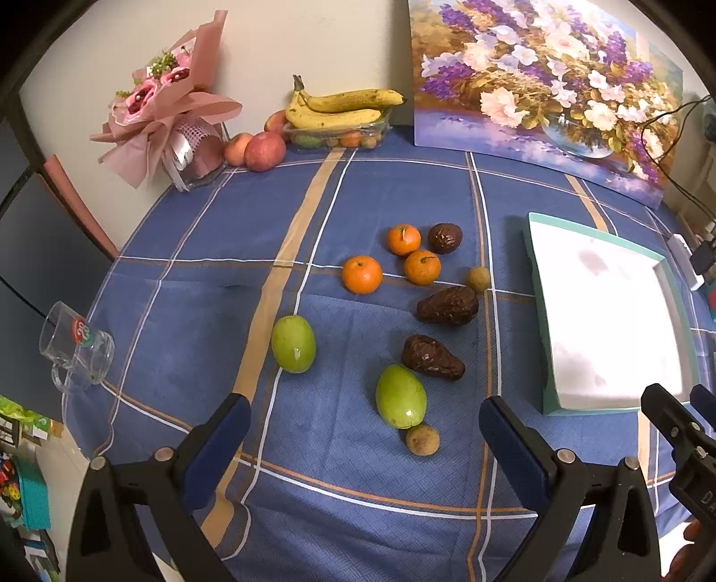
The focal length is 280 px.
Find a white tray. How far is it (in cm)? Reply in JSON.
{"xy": [595, 360], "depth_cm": 21.1}
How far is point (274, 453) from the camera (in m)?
0.211
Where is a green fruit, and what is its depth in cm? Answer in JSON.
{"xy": [401, 399], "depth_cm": 19.7}
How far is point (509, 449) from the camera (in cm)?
7.7
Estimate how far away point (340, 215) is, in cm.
33.7
